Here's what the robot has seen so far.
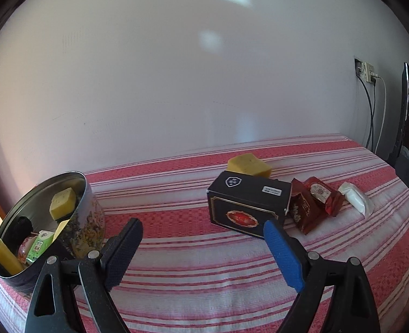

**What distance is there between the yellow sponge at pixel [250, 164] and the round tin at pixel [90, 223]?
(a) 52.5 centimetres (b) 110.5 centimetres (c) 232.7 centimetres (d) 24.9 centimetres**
d

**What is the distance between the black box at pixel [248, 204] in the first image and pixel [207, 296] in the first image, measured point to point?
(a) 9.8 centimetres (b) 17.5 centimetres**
a

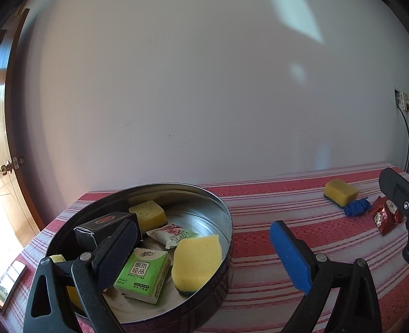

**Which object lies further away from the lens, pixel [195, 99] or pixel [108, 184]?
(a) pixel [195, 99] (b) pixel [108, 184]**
b

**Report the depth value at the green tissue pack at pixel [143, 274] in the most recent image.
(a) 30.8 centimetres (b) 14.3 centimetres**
b

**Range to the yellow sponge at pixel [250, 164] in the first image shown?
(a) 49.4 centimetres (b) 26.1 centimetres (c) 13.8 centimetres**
b

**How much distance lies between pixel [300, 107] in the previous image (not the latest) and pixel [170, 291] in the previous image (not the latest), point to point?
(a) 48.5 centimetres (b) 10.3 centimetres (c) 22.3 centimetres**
a

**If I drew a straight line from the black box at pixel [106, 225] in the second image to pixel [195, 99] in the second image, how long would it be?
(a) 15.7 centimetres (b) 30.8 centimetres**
b

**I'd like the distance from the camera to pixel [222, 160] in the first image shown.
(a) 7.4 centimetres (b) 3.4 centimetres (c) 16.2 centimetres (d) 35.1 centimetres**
d

